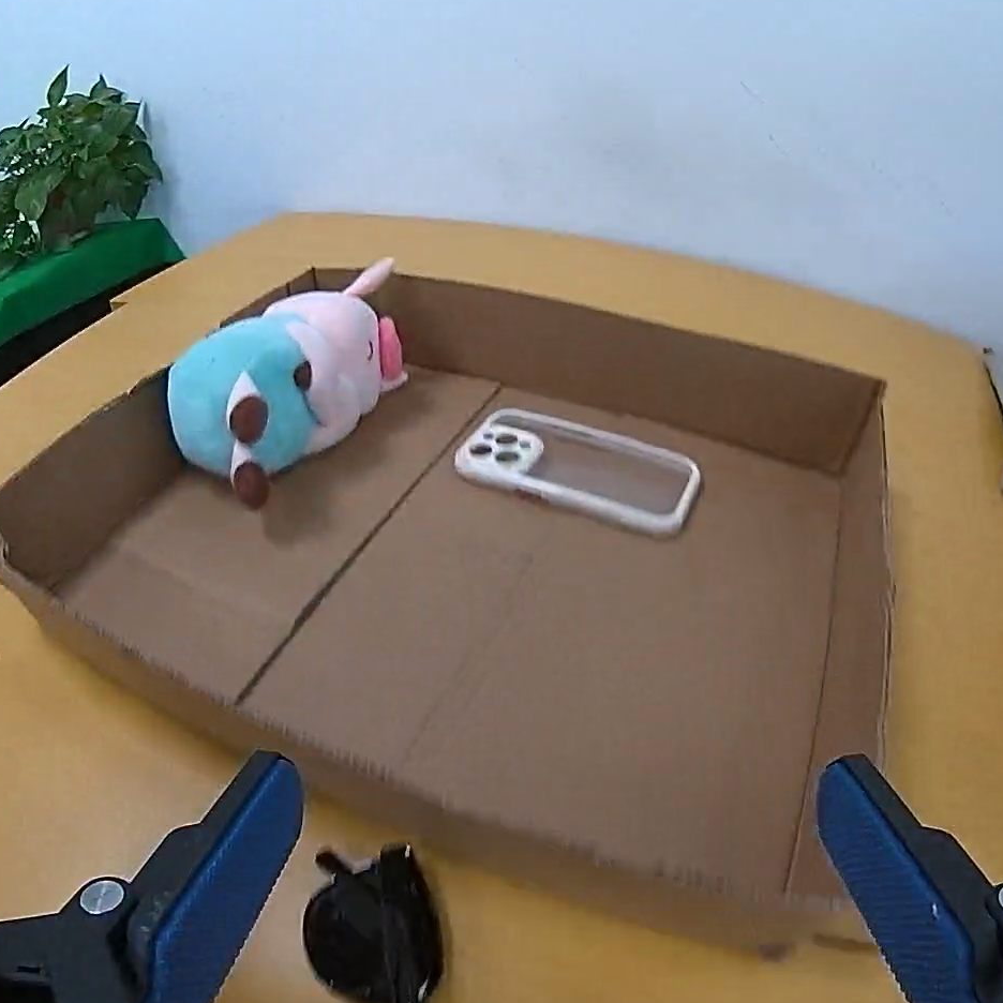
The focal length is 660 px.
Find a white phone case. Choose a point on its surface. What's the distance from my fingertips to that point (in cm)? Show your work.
Where the fingertips would meet: at (565, 753), depth ≈ 12.9 cm
White phone case: at (608, 476), depth ≈ 41.8 cm
Forward = object depth - fingertip depth = 41.8 - 12.9 = 28.9 cm
Right of the fingertips ≈ 3.0 cm
Down from the fingertips ≈ -9.8 cm
Total distance = √(forward² + right² + down²) = √(28.9² + 3.0² + (-9.8)²) = 30.7 cm
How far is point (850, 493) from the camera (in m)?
0.401
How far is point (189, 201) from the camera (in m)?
0.970
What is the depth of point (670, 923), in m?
0.221
